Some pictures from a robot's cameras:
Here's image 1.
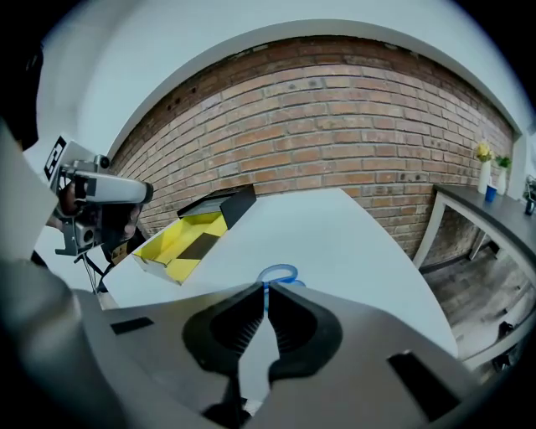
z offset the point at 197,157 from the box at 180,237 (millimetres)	199
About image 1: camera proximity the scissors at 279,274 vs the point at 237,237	scissors at 279,274
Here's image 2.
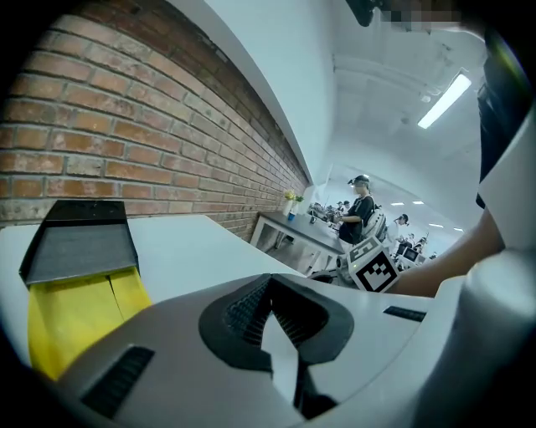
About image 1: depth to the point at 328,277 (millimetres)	162
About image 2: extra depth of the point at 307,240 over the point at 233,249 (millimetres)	549
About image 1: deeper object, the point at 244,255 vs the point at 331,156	point at 331,156
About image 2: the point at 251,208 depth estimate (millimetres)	1008
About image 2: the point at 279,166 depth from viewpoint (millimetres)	1128
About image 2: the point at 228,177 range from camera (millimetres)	653
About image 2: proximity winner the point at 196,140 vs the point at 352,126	point at 196,140
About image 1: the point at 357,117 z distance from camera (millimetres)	360
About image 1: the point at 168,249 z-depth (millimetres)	316
